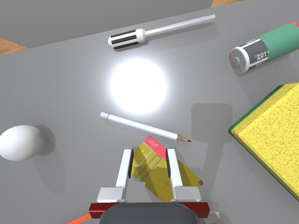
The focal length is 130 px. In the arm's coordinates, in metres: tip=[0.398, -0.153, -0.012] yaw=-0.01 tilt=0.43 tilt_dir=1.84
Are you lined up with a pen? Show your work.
Pen: at (143, 127)
Where the gripper would land: (150, 148)
Gap right in the image ≈ -0.008 m
Gap up in the image ≈ 0.028 m
Image right, in the arm's axes = (cos(yaw), sin(yaw)) = (cos(-0.01), sin(-0.01)) = (1.000, -0.010)
Image up, in the arm's axes = (-sin(yaw), cos(yaw)) = (0.010, 1.000)
Move = gap right × image right + gap up × image up = -0.008 × (1.000, -0.010) + 0.028 × (0.010, 1.000) = (-0.008, 0.028) m
Goal = tip + move = (0.398, -0.153) + (-0.008, 0.028) = (0.390, -0.125) m
Distance to move = √((-0.008)² + 0.028²) = 0.029 m
Lined up (within 0.02 m)? 0.029 ≥ 0.02, so no
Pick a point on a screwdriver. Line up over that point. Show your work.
Screwdriver: at (143, 35)
Where the gripper would land: (150, 148)
Gap right in the image ≈ -0.005 m
Gap up in the image ≈ 0.128 m
Image right, in the arm's axes = (cos(yaw), sin(yaw)) = (cos(-0.01), sin(-0.01)) = (1.000, -0.010)
Image up, in the arm's axes = (-sin(yaw), cos(yaw)) = (0.010, 1.000)
Move = gap right × image right + gap up × image up = -0.005 × (1.000, -0.010) + 0.128 × (0.010, 1.000) = (-0.004, 0.128) m
Goal = tip + move = (0.398, -0.153) + (-0.004, 0.128) = (0.394, -0.025) m
Distance to move = √((-0.004)² + 0.128²) = 0.128 m
Lined up before the move (within 0.02 m)? 0.128 ≥ 0.02, so no
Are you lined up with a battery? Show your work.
Battery: at (265, 48)
Where the gripper would land: (150, 148)
Gap right in the image ≈ 0.106 m
Gap up in the image ≈ 0.102 m
Image right, in the arm's axes = (cos(yaw), sin(yaw)) = (cos(-0.01), sin(-0.01)) = (1.000, -0.010)
Image up, in the arm's axes = (-sin(yaw), cos(yaw)) = (0.010, 1.000)
Move = gap right × image right + gap up × image up = 0.106 × (1.000, -0.010) + 0.102 × (0.010, 1.000) = (0.107, 0.101) m
Goal = tip + move = (0.398, -0.153) + (0.107, 0.101) = (0.505, -0.052) m
Distance to move = √(0.107² + 0.101²) = 0.147 m
Lined up (within 0.02 m)? 0.147 ≥ 0.02, so no
